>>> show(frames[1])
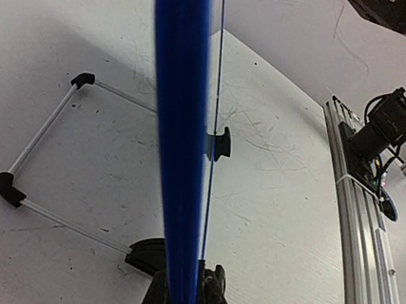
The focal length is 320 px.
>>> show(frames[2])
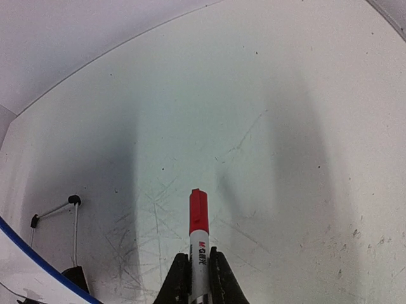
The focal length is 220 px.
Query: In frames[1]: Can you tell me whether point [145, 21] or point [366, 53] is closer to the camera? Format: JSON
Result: {"result": "point [145, 21]"}
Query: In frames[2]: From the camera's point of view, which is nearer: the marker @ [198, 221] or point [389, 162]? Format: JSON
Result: {"result": "marker @ [198, 221]"}
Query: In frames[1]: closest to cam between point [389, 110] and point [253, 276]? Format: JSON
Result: {"result": "point [253, 276]"}
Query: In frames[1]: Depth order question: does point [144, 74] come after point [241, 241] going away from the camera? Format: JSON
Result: {"result": true}
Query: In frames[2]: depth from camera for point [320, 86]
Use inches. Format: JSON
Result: {"result_in": 7.7}
